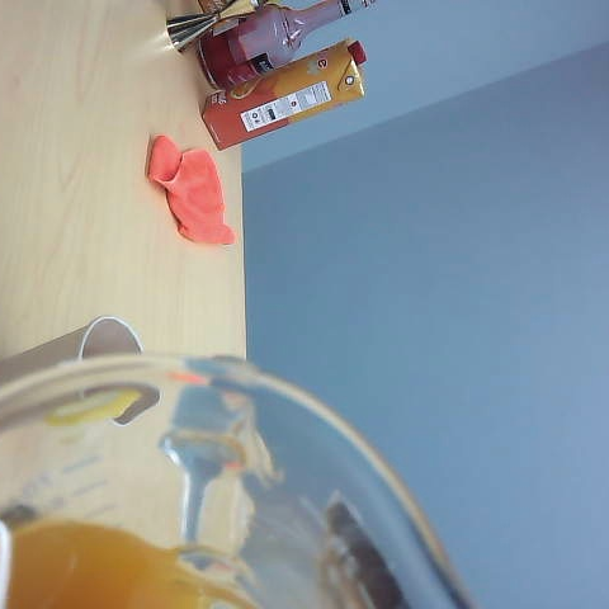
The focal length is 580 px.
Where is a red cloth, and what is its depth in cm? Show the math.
Location: (188, 174)
Edges: (174, 143), (201, 241)
Apparent size = √((201 - 174)² + (241 - 143)²) = 102 px
Real size ≈ 12.5 cm
Distance from the camera = focal length × real size / apparent size = 580 × 12.5 / 102 = 71.1 cm
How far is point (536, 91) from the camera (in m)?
2.10
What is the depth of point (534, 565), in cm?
134.1
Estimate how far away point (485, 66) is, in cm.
215.2
